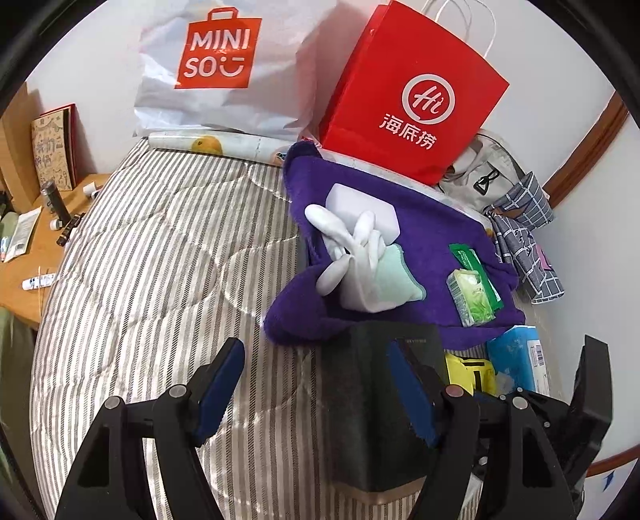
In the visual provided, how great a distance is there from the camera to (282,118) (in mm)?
261

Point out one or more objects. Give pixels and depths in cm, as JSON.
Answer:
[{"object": "purple towel", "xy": [431, 240], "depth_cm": 32.5}, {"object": "bed", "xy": [159, 248], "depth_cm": 19.1}, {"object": "dark box", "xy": [384, 400], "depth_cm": 12.8}]

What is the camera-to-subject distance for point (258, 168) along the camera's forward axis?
0.936 ft

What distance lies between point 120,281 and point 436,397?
0.233 m

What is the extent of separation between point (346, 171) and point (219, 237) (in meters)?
0.170

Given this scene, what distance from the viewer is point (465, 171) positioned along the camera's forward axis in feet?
1.247

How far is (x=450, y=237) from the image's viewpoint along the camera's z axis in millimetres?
348

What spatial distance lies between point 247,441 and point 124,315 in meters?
0.137

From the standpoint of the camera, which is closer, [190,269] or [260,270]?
[190,269]

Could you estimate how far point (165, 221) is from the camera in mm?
207

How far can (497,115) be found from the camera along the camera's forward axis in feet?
1.113

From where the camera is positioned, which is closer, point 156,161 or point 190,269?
point 190,269

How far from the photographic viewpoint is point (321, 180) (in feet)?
0.845

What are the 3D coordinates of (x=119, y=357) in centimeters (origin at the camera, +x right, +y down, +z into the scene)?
(-15.0, 6.1, 13.5)

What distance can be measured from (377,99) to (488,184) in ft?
0.923

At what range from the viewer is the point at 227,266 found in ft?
0.682

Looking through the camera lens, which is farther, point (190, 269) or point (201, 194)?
point (201, 194)

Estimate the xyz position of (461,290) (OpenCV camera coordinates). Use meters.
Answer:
(0.180, 0.016, 0.266)
